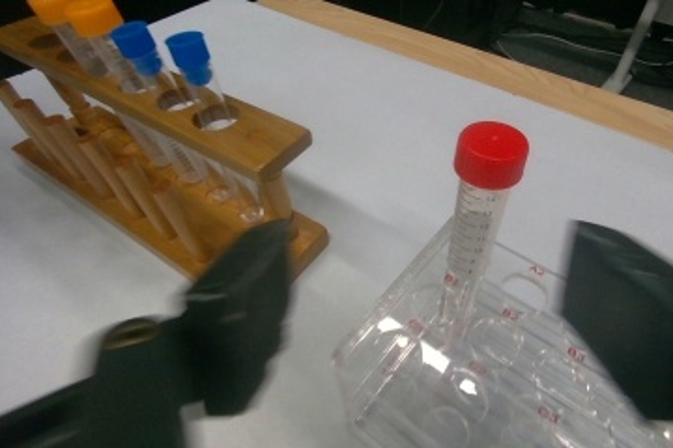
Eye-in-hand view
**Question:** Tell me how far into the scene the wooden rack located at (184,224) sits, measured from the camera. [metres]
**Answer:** Maybe 0.203 metres.

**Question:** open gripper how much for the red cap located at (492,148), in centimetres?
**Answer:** 1.9 centimetres

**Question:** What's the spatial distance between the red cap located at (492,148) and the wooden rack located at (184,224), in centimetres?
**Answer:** Around 16.0 centimetres, point to point.

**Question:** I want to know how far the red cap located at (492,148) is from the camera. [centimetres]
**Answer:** Roughly 11.6 centimetres from the viewpoint.

